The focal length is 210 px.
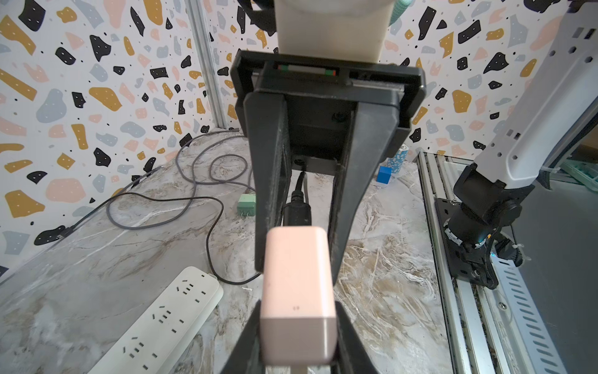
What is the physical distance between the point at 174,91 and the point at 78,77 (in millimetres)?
226

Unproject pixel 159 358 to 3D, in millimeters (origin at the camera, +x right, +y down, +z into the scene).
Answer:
(-167, 188, 256)

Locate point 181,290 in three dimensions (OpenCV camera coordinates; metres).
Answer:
(-0.174, 0.136, 0.320)

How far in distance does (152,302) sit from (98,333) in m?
0.069

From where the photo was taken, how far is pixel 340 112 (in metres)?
0.107

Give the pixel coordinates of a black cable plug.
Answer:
(297, 210)

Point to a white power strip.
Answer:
(162, 323)

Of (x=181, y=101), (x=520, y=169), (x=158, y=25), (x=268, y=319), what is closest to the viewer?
(x=268, y=319)

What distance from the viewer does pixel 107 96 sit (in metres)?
0.470

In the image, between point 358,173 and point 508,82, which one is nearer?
point 358,173

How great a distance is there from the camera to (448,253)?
40.0cm

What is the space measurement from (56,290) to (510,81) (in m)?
1.051

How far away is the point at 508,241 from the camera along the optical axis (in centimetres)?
39.7

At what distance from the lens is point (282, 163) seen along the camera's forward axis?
10.5cm

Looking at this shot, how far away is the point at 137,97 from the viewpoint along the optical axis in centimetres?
52.8

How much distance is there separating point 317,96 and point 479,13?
66.7cm

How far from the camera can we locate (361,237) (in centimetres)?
43.4

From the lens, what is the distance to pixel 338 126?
0.376 ft

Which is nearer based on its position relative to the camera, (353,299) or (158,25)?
(353,299)
